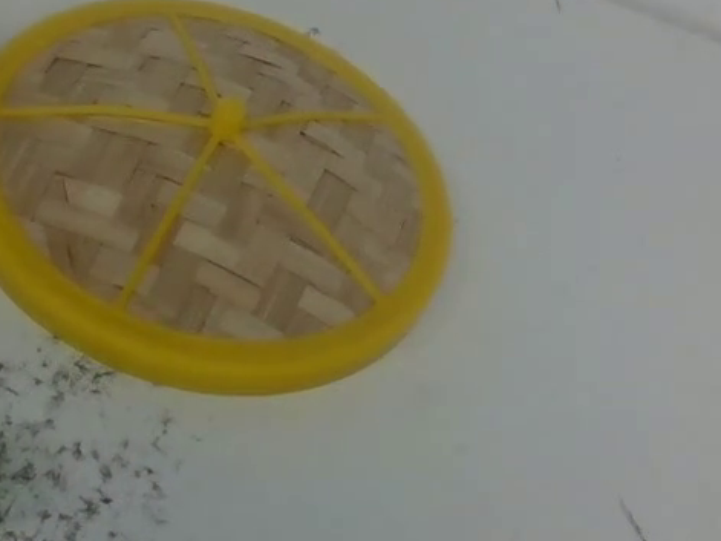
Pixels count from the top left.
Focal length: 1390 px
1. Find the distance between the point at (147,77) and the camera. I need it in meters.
approximately 0.612 m
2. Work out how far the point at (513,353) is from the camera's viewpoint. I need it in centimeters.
approximately 61.3 cm
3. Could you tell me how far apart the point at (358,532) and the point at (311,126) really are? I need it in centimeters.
approximately 19.0 cm
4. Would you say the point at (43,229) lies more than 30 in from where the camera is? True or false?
false
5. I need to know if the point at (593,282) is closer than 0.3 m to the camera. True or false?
false
